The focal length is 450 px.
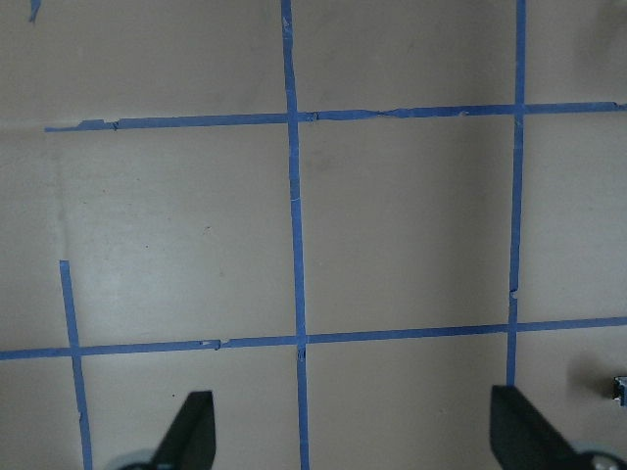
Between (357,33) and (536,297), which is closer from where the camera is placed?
(357,33)

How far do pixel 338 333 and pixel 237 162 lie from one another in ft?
0.714

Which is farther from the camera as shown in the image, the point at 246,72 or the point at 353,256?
the point at 353,256

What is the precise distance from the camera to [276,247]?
1.601 ft

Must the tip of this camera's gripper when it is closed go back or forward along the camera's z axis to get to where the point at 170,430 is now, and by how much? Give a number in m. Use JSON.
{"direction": "back", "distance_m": 0.039}

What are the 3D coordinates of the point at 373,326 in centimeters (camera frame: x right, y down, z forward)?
(6.1, 10.6, 50.7)

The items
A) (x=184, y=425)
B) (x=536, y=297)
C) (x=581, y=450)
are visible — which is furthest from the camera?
(x=581, y=450)

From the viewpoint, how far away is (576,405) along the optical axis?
1.756ft

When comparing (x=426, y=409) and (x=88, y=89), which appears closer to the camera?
(x=88, y=89)

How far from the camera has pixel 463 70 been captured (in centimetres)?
47.0

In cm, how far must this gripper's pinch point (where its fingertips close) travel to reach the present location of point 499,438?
4.9

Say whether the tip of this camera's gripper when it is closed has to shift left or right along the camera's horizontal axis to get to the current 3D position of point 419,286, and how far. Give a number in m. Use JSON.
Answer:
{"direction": "right", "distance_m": 0.101}

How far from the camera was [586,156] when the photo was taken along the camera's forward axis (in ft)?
1.610

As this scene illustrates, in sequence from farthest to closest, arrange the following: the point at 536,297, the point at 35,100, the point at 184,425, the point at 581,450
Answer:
the point at 581,450, the point at 536,297, the point at 35,100, the point at 184,425

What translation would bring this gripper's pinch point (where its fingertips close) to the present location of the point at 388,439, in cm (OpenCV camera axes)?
(7.0, 18.2, 37.0)

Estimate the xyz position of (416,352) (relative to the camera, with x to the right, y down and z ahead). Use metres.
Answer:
(0.111, 0.136, 0.514)

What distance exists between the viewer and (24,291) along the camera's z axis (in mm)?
480

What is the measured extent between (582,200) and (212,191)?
403 mm

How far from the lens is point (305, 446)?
525 mm

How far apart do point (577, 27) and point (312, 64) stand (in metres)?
0.280

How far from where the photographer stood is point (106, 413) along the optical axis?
0.506 meters

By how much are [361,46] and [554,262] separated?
318 mm

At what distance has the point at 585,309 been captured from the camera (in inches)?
20.38

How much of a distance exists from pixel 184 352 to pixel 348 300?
190 mm

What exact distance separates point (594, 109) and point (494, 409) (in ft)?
1.496

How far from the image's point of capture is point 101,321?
0.490 meters

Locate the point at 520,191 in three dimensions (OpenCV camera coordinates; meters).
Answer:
(0.219, -0.044, 0.493)
